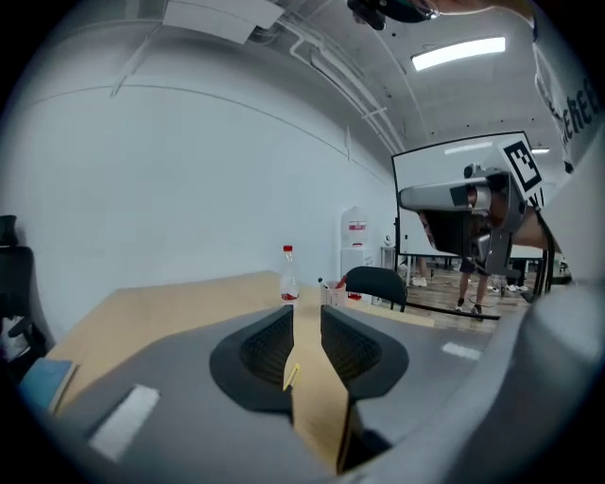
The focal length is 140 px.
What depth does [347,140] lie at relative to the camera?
5.861ft

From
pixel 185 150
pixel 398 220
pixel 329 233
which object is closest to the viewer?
pixel 185 150

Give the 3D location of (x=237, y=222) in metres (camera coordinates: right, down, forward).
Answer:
(-0.432, -0.111, 0.870)

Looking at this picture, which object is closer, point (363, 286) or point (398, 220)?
point (363, 286)

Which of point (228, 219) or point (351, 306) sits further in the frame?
point (228, 219)

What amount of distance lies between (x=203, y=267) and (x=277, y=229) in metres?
0.570

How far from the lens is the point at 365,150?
2188 millimetres

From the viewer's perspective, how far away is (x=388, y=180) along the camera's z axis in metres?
3.024

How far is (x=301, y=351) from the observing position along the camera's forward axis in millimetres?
269

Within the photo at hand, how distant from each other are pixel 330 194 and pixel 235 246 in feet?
3.610

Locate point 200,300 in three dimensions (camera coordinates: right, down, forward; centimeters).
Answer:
(-41.9, 24.5, 47.8)

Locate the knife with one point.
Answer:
(292,375)

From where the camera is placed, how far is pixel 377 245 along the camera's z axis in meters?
2.433

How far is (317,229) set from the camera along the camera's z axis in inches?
53.51

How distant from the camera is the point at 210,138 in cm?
71.2

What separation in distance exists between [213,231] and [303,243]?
727 mm

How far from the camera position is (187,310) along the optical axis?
1.277 feet

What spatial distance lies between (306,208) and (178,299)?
1116mm
